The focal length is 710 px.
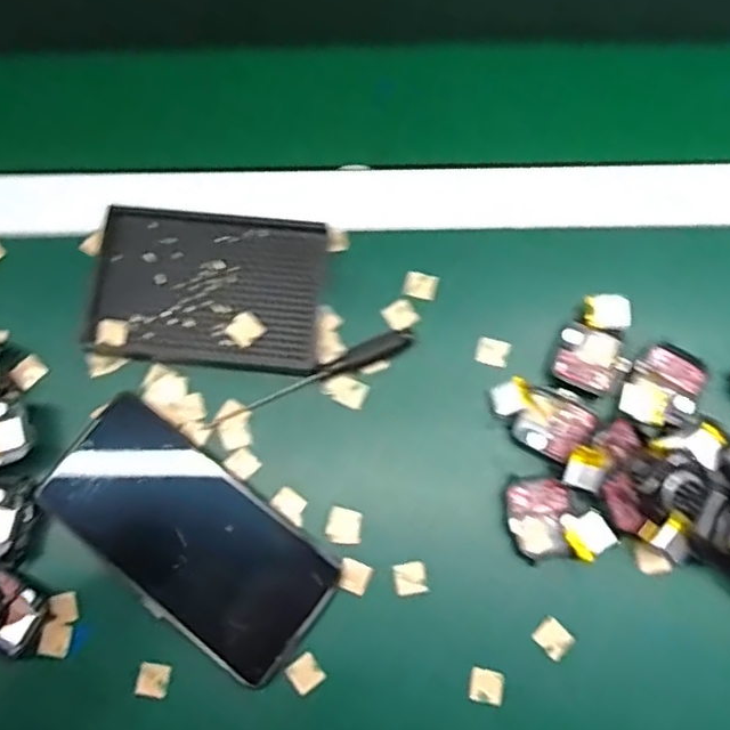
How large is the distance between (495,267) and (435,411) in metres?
0.095

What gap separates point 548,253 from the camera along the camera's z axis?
16.82 inches

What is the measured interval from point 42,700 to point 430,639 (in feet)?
0.682

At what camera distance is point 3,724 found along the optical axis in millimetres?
381

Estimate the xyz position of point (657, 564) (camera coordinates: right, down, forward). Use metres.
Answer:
(0.159, 0.107, 0.397)

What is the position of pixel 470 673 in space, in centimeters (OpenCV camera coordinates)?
(5.5, 16.2, 38.8)

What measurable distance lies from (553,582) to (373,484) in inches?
4.33

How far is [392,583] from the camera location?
0.398 meters

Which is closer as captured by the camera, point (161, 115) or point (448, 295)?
point (448, 295)

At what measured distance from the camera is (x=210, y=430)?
41.7 centimetres

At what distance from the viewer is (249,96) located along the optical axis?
518 mm

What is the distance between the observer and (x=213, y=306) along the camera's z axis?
41.7cm

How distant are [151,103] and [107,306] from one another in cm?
19.3

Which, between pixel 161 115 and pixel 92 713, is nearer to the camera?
pixel 92 713

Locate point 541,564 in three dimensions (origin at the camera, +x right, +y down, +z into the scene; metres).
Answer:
(0.095, 0.107, 0.396)

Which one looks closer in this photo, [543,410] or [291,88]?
[543,410]

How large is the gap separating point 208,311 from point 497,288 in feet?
0.571

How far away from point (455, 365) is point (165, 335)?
0.563ft

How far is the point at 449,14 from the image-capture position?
1.023 metres

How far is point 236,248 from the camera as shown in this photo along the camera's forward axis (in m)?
0.424

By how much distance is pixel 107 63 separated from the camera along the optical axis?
1.662 ft
